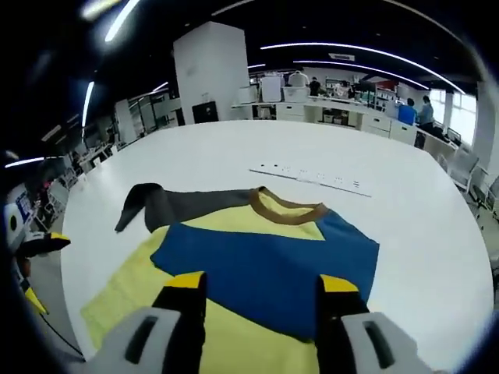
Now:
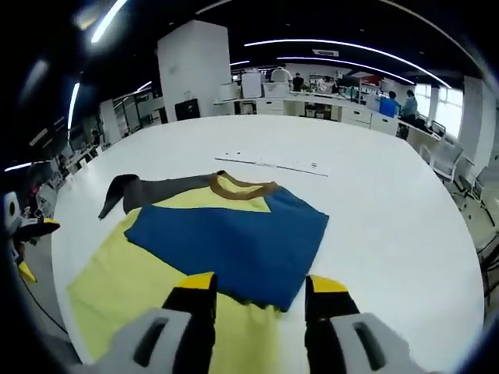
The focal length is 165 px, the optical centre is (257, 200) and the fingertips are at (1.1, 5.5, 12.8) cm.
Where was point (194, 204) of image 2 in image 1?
[235, 227]
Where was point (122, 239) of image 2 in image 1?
[148, 264]
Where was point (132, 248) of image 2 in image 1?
[160, 275]
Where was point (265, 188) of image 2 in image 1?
[315, 211]
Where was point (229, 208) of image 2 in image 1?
[279, 235]
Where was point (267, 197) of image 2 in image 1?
[318, 222]
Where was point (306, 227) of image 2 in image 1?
[359, 257]
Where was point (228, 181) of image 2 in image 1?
[272, 201]
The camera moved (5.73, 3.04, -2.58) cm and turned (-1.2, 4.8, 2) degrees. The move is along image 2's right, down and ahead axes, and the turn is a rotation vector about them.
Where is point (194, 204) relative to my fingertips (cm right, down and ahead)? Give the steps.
Match in image 1: (235, 227)
Lens distortion: too large to triangulate
Depth ≈ 27.2 cm
Right of the camera ≈ -11.0 cm
Down from the camera ≈ 0.7 cm
From the fingertips = (right, down, depth) − fingertips = (-11.0, 0.7, 27.2) − (1.1, 5.5, 12.8) = (-12.1, -4.8, 14.4) cm
Between the fingers? no
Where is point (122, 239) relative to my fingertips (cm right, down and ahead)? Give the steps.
Match in image 1: (148, 264)
Lens distortion: too large to triangulate
Depth ≈ 21.4 cm
Right of the camera ≈ -24.0 cm
Down from the camera ≈ 7.0 cm
From the fingertips = (right, down, depth) − fingertips = (-24.0, 7.0, 21.4) − (1.1, 5.5, 12.8) = (-25.1, 1.5, 8.6) cm
Between the fingers? no
